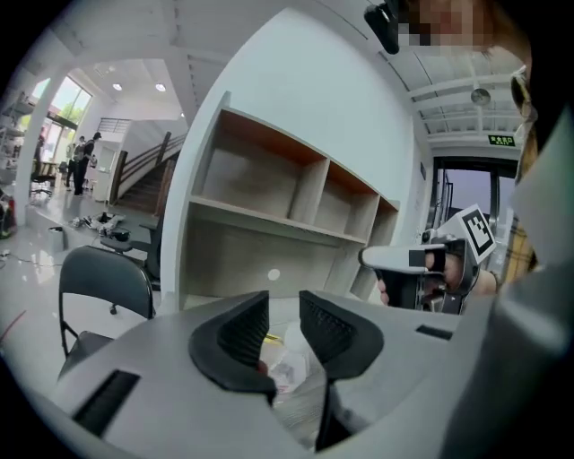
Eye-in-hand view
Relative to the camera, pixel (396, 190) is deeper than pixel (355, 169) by 22.6 centimeters.
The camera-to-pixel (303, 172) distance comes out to 45.8 centimeters.
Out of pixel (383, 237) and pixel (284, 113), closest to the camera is pixel (284, 113).
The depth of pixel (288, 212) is 49.1 centimeters.
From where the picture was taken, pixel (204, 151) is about 23.8 centimeters away.
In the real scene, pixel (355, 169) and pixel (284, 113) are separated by 41.8 centimeters, point to point.
